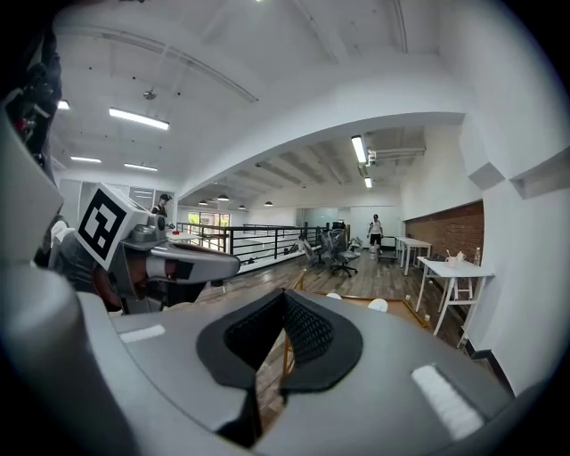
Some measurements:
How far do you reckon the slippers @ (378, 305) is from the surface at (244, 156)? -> Close to 2.48 metres.
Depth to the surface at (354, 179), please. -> The surface at (354, 179) sits about 5.40 metres away.
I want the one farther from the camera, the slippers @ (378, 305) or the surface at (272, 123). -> The surface at (272, 123) is the more distant one.
